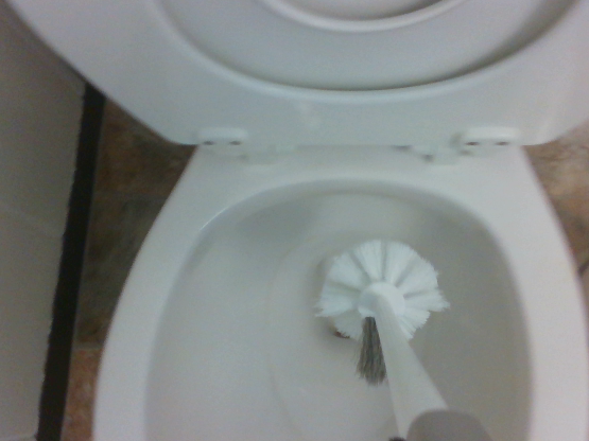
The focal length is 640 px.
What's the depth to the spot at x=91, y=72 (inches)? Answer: The camera is 14.4 inches from the spot at x=91, y=72.
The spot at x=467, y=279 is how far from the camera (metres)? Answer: About 0.542 metres.
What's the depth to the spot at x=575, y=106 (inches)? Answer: Estimated at 15.5 inches.
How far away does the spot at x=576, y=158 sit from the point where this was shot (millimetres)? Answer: 840 millimetres.
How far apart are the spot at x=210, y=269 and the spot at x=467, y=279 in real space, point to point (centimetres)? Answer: It comes to 21.4 centimetres.
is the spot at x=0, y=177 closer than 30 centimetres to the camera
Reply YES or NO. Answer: NO
